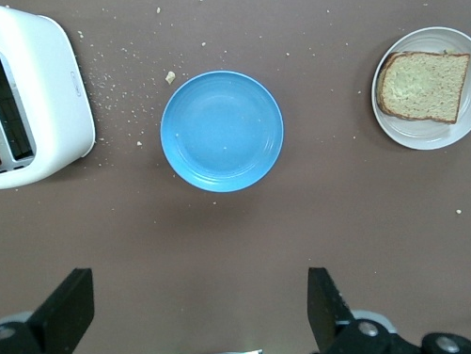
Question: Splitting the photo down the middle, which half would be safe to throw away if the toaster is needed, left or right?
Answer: right

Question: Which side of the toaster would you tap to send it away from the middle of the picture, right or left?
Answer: right

